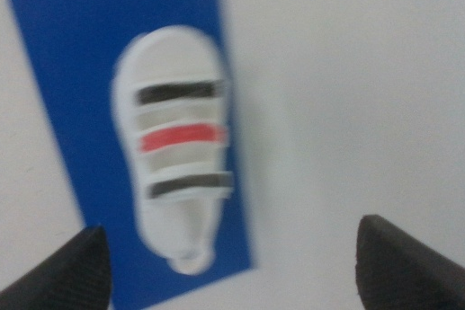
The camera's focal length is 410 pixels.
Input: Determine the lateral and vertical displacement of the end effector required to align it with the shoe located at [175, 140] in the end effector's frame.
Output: 0.027 m to the left; 0.005 m up
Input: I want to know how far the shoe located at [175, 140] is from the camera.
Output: around 0.197 m
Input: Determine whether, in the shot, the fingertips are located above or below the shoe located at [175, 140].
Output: below
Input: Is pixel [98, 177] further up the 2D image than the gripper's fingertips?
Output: yes
